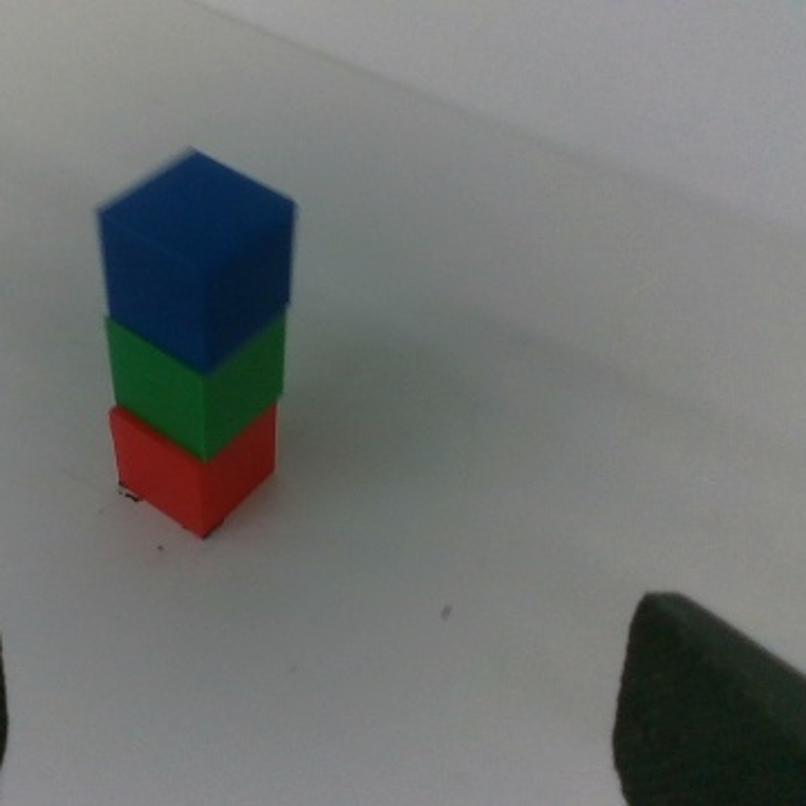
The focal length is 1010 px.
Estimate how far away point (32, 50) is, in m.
0.678
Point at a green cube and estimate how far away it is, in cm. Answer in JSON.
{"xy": [200, 406], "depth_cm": 37.4}
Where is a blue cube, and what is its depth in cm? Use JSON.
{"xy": [195, 231], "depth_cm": 33.5}
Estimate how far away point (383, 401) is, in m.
0.483
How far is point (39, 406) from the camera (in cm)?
47.5
